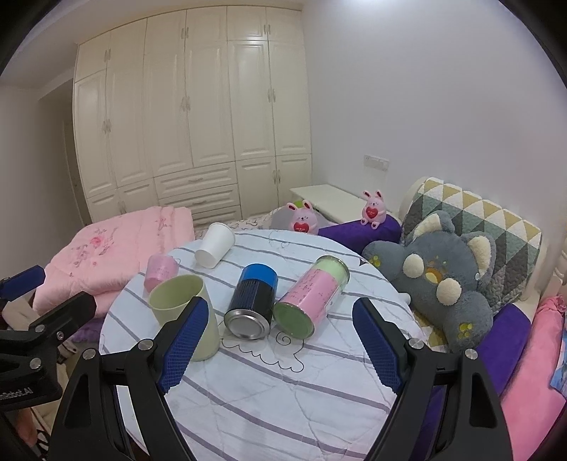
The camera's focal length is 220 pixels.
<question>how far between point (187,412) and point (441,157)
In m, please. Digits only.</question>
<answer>1.281</answer>
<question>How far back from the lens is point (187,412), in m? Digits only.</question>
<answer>0.182</answer>
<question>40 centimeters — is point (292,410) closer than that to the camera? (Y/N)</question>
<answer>Y</answer>
